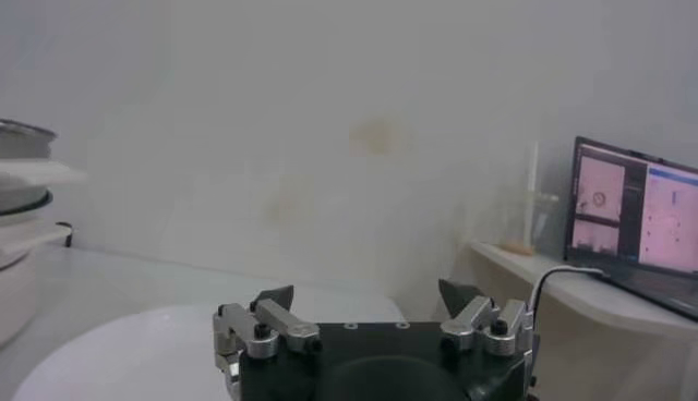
**Question:** What's the 3D distance the point at x=534, y=28 to the laptop at x=638, y=213?
Options: 43 cm | 95 cm | 209 cm | 20 cm
**Answer:** 43 cm

**Question:** How far does the laptop at x=638, y=213 lie from the point of view of this shot?
Options: 20 cm | 48 cm | 73 cm | 31 cm
**Answer:** 73 cm

**Question:** What's the depth of the point at x=188, y=296 in this frame?
Options: 263 cm | 55 cm | 121 cm | 25 cm
**Answer:** 55 cm

**Question:** Let me know how far beyond the point at x=188, y=192 the point at x=642, y=136 sits along the viewing direction.
Options: 62 cm | 7 cm | 15 cm | 30 cm
**Answer:** 15 cm

**Question:** Where along the depth axis is the point at x=663, y=186, counting from the camera?
Options: 35 cm | 75 cm
**Answer:** 75 cm

**Question:** What's the z-distance of the point at x=534, y=28 from the camera?
Options: 41 cm | 73 cm
**Answer:** 73 cm

**Question:** Range to the point at x=603, y=70?
Options: 37 cm | 18 cm | 77 cm
**Answer:** 77 cm

**Question:** If I'm looking through this camera, how far away is the point at x=324, y=206?
Options: 128 cm | 71 cm | 39 cm
**Answer:** 71 cm

